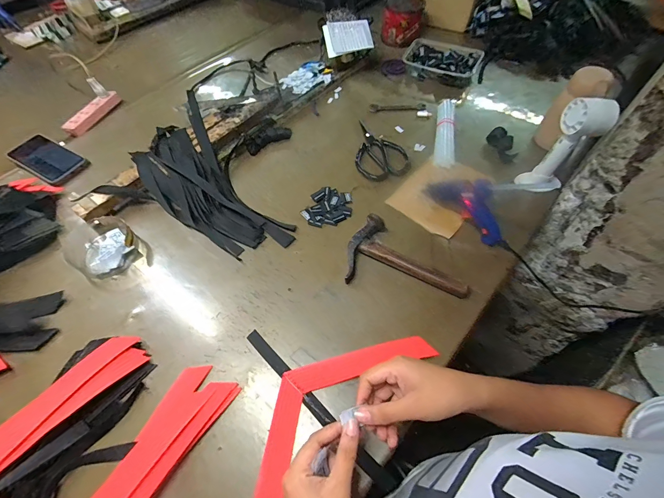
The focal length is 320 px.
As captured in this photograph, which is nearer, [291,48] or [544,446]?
[544,446]

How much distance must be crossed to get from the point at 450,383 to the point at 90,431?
0.433m

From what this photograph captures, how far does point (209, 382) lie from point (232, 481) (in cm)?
11.6

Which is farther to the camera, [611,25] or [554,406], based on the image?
[611,25]

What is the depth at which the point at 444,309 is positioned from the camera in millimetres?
476

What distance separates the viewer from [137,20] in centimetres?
101.5

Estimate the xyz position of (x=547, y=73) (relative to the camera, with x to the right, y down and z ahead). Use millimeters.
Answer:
(531, -432, 782)

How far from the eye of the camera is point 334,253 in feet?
1.750

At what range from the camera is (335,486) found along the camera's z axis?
287mm

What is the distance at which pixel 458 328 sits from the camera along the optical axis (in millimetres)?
456

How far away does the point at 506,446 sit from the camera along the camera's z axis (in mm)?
280

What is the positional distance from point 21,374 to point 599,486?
0.654 m

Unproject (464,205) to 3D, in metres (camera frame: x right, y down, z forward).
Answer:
(0.211, -0.070, 0.508)

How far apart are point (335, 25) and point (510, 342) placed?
0.905 meters

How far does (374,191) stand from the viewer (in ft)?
1.942

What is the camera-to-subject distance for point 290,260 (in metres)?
0.526

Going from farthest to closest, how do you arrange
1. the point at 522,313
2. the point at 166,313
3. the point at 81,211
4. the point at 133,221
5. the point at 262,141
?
the point at 522,313 > the point at 262,141 > the point at 133,221 > the point at 81,211 > the point at 166,313

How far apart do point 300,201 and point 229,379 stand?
1.047ft

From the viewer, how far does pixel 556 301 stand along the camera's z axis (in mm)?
640

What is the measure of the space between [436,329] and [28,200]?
27.90 inches

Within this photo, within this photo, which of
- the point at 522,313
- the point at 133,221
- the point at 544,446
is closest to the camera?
the point at 544,446

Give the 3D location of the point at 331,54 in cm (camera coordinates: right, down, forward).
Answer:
(-0.1, -44.0, 71.8)

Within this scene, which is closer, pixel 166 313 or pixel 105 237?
pixel 166 313
